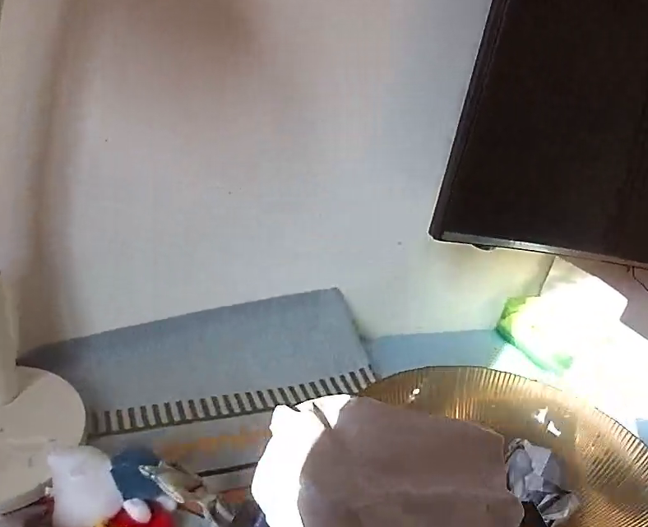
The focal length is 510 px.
**Question:** pixel x=491, y=188 vs pixel x=368, y=492, which is further away
**Answer:** Pixel x=491, y=188.

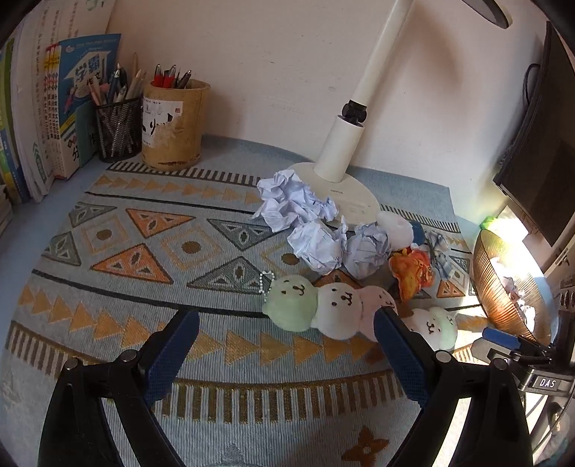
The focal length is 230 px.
**Question:** pixel x=243, y=363 vs pixel x=131, y=77, which is further away
**Answer:** Pixel x=131, y=77.

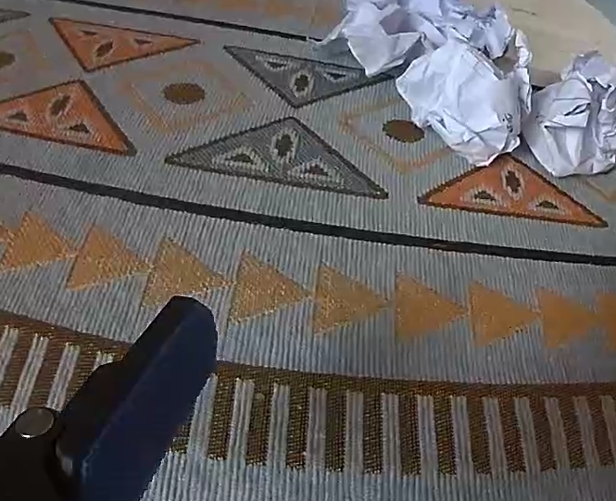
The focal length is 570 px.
**Question:** pixel x=133, y=473 vs pixel x=170, y=203, which is further away
**Answer:** Pixel x=170, y=203.

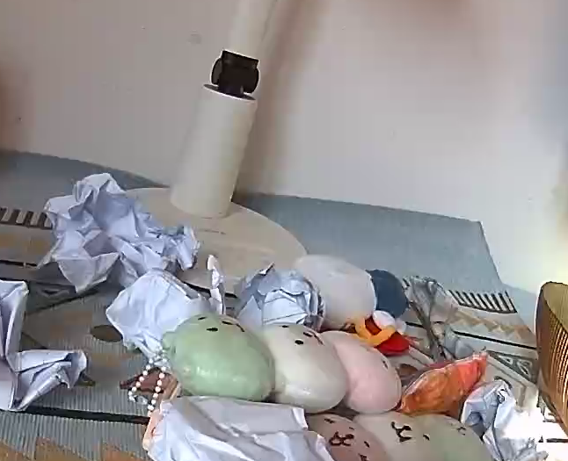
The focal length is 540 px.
**Question:** pixel x=361, y=25 vs pixel x=357, y=439, which is further away
**Answer:** Pixel x=361, y=25.

